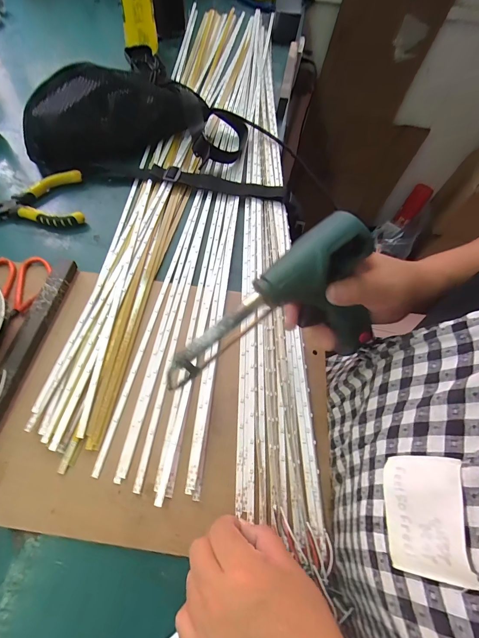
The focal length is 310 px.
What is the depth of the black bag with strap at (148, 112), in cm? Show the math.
Edge pixels: (30, 160), (286, 190)
Real size ≈ 37.1 cm
Apparent size = √((286 - 30)² + (190 - 160)²) = 258 px
Distance = focal length × real size / apparent size = 310 × 37.1 / 258 = 44.6 cm
